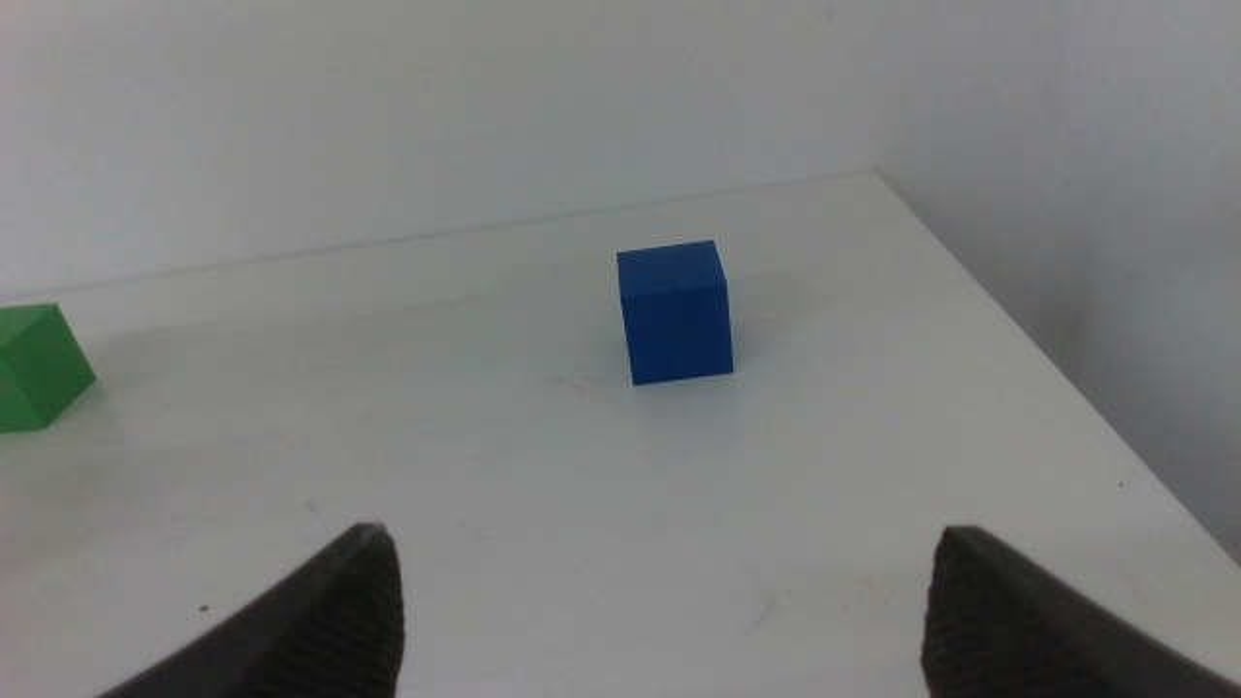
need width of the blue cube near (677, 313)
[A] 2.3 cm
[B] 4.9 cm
[B] 4.9 cm
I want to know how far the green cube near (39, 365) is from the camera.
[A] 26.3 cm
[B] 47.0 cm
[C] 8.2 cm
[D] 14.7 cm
[B] 47.0 cm
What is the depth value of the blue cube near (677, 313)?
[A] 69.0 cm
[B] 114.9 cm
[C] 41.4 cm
[C] 41.4 cm
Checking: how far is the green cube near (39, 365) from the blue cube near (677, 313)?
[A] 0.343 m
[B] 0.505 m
[A] 0.343 m
